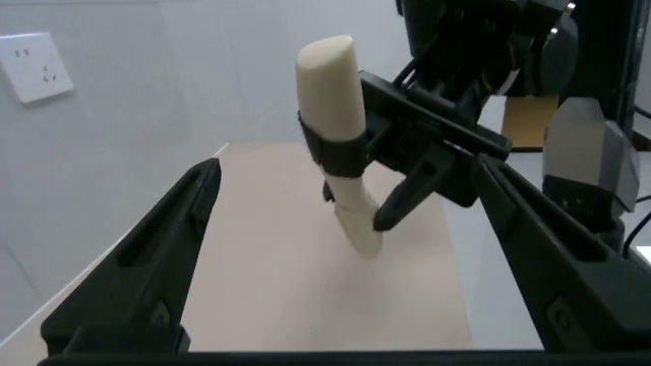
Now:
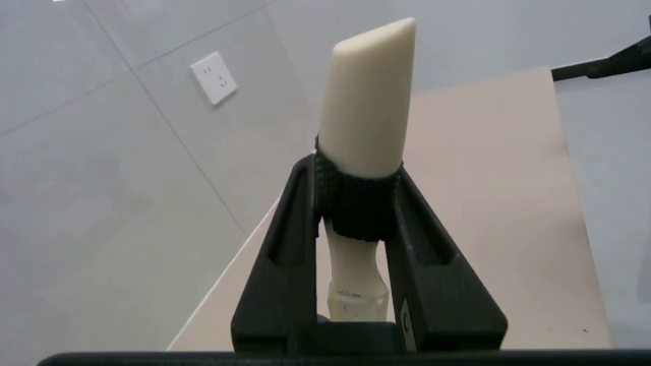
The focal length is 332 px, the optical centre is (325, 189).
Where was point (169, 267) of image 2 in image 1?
out of view
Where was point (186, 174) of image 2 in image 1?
out of view
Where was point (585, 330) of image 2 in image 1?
out of view
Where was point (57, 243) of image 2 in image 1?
out of view
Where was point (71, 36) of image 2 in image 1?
out of view
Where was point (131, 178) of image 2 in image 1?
out of view
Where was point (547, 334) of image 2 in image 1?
out of view
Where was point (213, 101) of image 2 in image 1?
[23, 97]
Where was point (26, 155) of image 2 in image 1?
out of view
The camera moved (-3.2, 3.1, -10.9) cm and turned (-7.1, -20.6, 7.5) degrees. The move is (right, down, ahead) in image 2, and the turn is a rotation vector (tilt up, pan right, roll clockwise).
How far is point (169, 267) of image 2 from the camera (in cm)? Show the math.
Same point in image 1: out of view, so can't triangulate
Depth ≈ 59.5 cm
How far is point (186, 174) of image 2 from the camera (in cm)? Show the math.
Same point in image 1: out of view, so can't triangulate
Depth ≈ 65.0 cm
